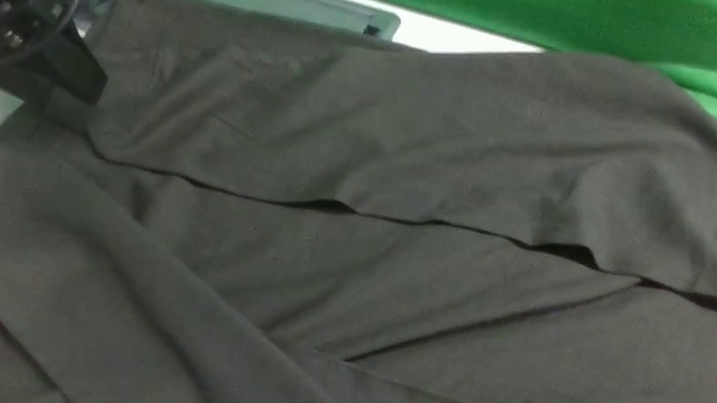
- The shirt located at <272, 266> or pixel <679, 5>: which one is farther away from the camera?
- Pixel <679, 5>.
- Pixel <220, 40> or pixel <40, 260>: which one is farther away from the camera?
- Pixel <220, 40>.
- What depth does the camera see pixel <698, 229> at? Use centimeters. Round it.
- Roughly 49 cm.
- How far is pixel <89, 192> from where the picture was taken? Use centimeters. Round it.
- Roughly 48 cm.
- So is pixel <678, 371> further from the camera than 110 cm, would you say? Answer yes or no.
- No.
